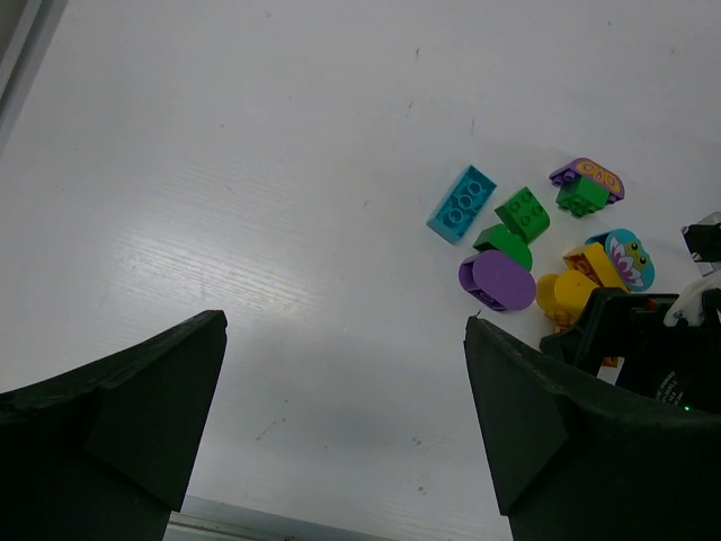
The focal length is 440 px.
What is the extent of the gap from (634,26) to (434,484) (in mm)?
517

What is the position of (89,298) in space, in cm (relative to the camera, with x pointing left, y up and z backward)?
(21.3, -1.8, -34.4)

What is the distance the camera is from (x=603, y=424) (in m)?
0.064

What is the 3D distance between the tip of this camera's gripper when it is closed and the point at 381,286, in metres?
0.241

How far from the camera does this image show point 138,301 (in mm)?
351

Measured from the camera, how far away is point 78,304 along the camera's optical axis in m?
0.342

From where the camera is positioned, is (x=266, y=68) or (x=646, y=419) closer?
(x=646, y=419)

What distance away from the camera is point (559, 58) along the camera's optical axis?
452 millimetres

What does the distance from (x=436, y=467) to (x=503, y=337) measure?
30.4 cm

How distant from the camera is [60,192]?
0.348m

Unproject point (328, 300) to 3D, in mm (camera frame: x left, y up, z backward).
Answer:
(27, -22, -379)

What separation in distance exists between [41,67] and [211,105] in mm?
135

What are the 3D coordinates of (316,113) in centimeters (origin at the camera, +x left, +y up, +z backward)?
(4.0, 14.4, -39.5)

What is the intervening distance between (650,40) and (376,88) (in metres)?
0.320

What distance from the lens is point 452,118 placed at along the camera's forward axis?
16.55 inches

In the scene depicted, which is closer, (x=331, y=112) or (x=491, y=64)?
(x=331, y=112)

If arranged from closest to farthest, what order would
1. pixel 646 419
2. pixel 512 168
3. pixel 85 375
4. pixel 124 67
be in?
1. pixel 646 419
2. pixel 85 375
3. pixel 124 67
4. pixel 512 168

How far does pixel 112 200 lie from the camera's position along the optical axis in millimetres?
355

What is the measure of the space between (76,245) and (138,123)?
0.112m

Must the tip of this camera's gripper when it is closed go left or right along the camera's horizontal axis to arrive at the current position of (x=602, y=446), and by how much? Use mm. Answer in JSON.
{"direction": "right", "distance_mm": 41}

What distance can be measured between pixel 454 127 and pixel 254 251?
221 millimetres

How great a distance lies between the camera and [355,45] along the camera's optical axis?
0.410m

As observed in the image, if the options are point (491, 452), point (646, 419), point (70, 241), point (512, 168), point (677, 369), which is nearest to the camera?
point (646, 419)

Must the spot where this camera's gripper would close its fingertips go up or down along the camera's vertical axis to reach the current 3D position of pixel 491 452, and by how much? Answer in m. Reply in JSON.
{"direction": "down", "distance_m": 0.031}

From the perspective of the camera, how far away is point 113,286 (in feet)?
1.143

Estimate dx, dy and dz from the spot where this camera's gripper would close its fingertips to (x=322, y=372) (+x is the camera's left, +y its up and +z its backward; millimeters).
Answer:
(26, -66, -222)

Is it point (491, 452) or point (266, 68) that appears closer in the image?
point (491, 452)
